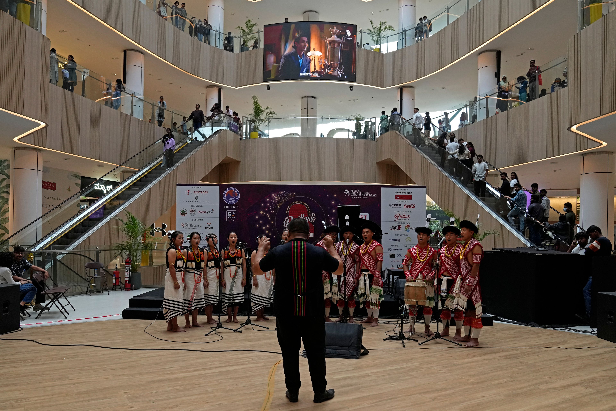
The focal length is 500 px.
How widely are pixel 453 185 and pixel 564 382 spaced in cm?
1080

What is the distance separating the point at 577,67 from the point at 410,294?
6.71 meters

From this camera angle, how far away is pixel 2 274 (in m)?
8.08

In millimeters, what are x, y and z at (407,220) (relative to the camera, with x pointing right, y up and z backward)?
(2234, -329, -11227)

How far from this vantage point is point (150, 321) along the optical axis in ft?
29.5

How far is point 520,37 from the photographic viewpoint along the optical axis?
1789cm

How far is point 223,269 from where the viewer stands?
28.6 feet

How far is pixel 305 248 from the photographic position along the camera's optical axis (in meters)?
4.49

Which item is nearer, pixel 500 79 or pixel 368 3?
pixel 500 79

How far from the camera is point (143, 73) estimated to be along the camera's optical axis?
20125 millimetres

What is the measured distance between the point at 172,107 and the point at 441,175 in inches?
754

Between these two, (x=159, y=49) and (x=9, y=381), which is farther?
(x=159, y=49)

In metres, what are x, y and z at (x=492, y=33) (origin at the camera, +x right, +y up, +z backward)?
(6.64, 6.17, -18.00)

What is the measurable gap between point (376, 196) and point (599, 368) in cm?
626

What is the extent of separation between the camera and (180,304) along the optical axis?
25.9 feet

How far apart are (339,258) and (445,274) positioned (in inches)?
128

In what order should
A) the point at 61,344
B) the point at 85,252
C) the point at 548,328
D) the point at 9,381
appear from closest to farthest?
1. the point at 9,381
2. the point at 61,344
3. the point at 548,328
4. the point at 85,252

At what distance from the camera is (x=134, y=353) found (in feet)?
21.0

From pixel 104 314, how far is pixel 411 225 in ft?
21.7

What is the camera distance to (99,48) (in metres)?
19.9

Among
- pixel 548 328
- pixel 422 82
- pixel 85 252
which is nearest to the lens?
pixel 548 328

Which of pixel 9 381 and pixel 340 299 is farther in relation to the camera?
pixel 340 299

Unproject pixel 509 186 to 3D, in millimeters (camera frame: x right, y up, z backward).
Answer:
(5507, 510, -13680)
